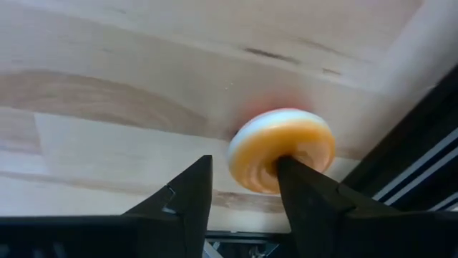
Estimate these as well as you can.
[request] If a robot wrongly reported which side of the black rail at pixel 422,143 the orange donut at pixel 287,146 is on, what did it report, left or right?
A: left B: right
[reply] B
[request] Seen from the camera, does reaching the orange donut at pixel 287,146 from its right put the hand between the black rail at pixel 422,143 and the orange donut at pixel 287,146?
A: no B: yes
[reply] B
